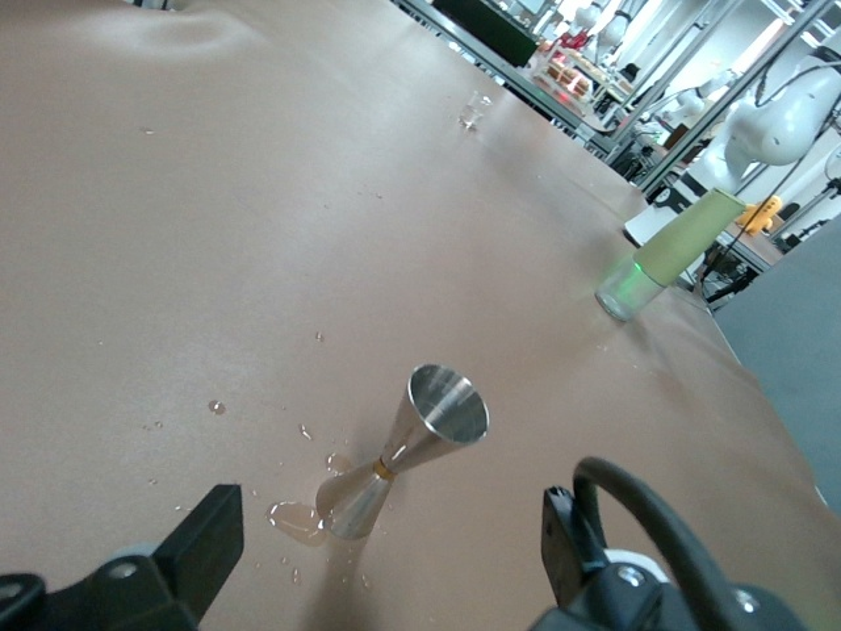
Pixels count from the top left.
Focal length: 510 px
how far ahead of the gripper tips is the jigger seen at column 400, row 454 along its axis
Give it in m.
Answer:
0.107 m in the pointing direction.
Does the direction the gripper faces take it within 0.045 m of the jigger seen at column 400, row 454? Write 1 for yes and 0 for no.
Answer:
1
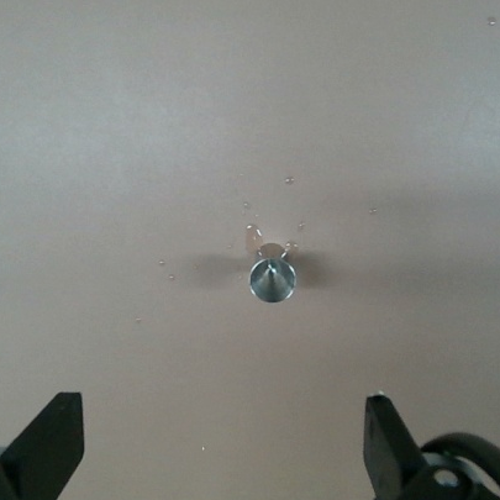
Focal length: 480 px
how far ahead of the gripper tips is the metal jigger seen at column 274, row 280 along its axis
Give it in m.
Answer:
0.341 m in the pointing direction.
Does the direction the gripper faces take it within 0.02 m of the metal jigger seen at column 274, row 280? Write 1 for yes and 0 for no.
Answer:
0
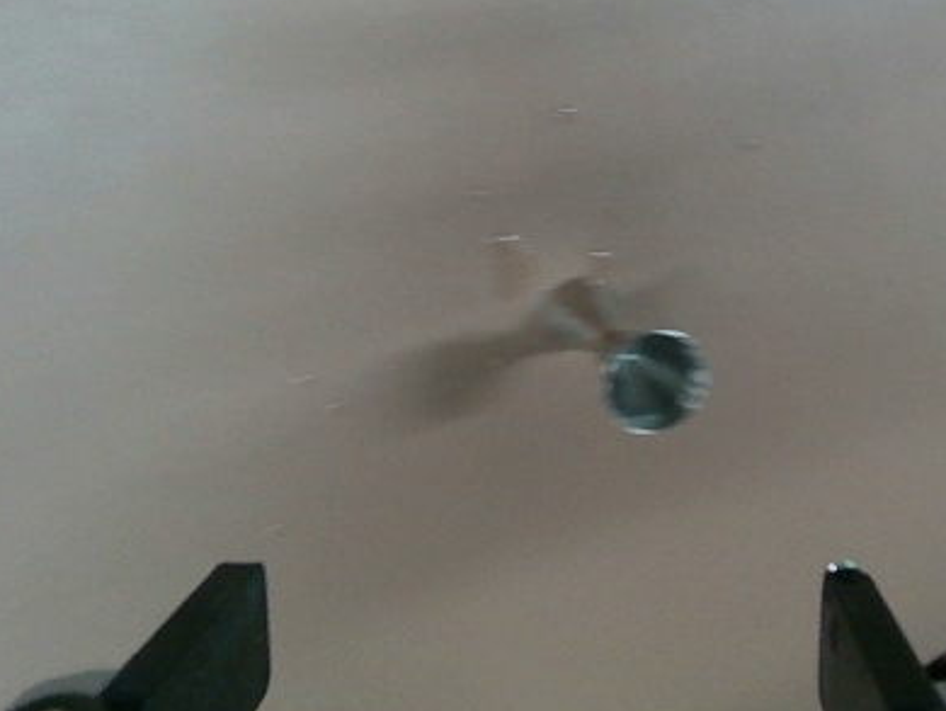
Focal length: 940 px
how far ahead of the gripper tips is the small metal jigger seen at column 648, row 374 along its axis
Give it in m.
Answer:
0.262 m in the pointing direction.
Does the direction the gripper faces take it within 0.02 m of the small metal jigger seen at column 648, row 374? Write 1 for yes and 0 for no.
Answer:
0
